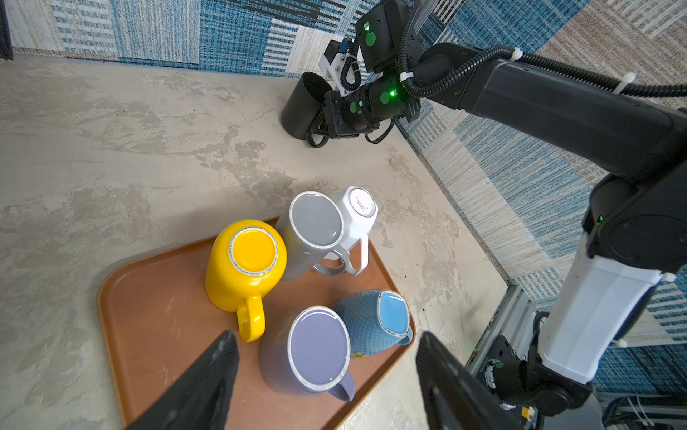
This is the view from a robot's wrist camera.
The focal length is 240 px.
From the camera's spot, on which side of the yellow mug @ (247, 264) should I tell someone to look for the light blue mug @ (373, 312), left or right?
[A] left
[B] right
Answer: [B]
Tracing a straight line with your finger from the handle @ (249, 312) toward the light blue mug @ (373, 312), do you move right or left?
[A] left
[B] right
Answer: [B]
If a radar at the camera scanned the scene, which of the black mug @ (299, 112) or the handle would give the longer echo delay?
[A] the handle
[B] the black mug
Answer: [B]
